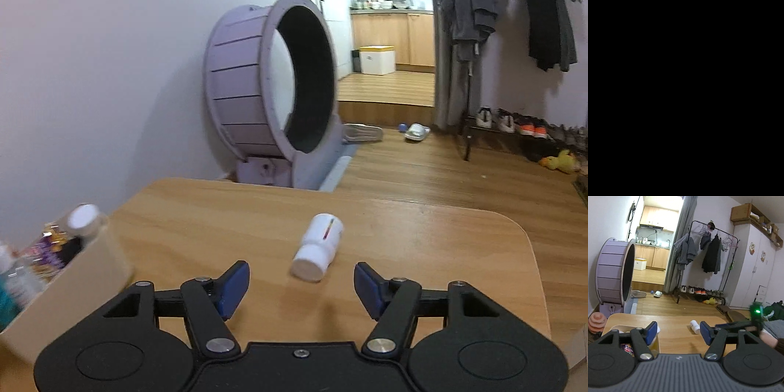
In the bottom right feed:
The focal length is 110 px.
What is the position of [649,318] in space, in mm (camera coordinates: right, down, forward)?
(-157, 105, 458)

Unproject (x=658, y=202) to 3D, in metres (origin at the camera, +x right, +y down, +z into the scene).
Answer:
(-0.784, -2.849, 2.515)

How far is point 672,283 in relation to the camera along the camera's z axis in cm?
205.4

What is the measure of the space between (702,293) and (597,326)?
5.697 ft

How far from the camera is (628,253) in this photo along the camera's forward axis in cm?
134.2

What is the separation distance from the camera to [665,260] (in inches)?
134.07

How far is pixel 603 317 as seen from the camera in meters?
0.798

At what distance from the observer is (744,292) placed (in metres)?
2.157

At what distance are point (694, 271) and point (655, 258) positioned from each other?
5.625 ft

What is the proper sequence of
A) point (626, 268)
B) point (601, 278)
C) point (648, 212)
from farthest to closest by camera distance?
point (648, 212) → point (626, 268) → point (601, 278)

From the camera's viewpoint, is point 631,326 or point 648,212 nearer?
point 631,326

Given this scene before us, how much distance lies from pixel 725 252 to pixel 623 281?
6.709 ft

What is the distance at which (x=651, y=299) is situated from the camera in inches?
71.15

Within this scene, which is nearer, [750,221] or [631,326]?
[631,326]

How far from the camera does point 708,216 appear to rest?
6.137 ft

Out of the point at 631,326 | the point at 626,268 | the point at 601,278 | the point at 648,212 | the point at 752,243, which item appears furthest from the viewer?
the point at 648,212

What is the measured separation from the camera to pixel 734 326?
28.9 centimetres

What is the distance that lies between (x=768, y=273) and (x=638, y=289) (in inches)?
118.68

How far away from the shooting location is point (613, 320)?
0.371 m

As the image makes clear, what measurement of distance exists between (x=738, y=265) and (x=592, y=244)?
7.586ft

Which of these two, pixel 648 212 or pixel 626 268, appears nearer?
pixel 626 268

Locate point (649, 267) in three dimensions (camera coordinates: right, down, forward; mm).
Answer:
(-1158, -840, 3364)

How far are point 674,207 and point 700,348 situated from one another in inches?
153.57
